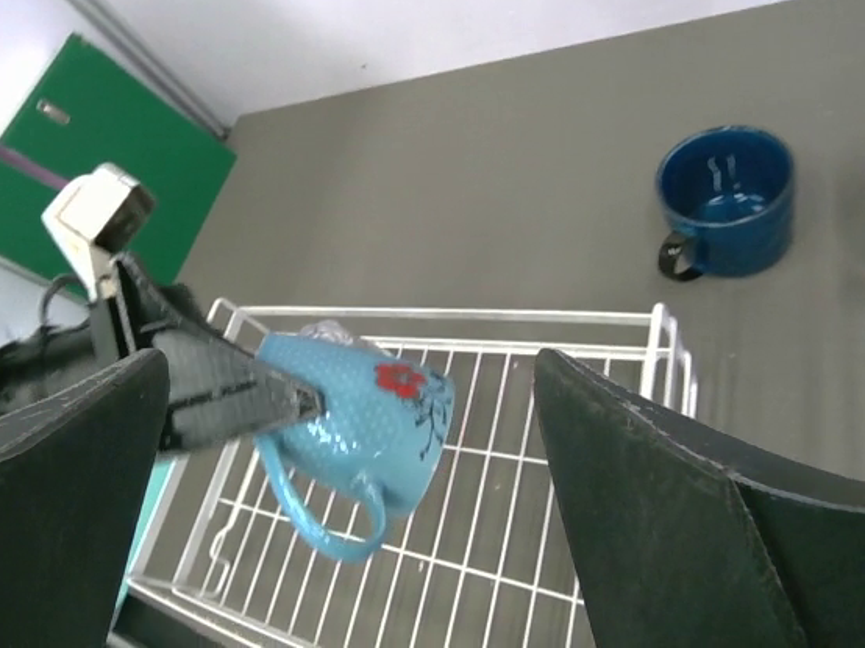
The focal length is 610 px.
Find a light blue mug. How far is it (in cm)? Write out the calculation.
Location: (373, 445)
Edge pixels: (320, 550), (362, 350)
Span in pixels = sqrt((362 - 320)^2 + (550 - 350)^2) = 204 px
Real span ≈ 9.9 cm
Depth = focal length * real span / span in pixels = 610 * 9.9 / 204 = 29.6 cm
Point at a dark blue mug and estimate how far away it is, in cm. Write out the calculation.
Location: (728, 178)
Edge pixels: (724, 127), (727, 275)
Span in pixels = sqrt((727 - 724)^2 + (275 - 127)^2) = 148 px
Real span ≈ 11.3 cm
Depth = focal length * real span / span in pixels = 610 * 11.3 / 148 = 46.6 cm
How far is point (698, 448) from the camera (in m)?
0.086
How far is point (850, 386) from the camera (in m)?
0.405
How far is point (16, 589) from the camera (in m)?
0.083
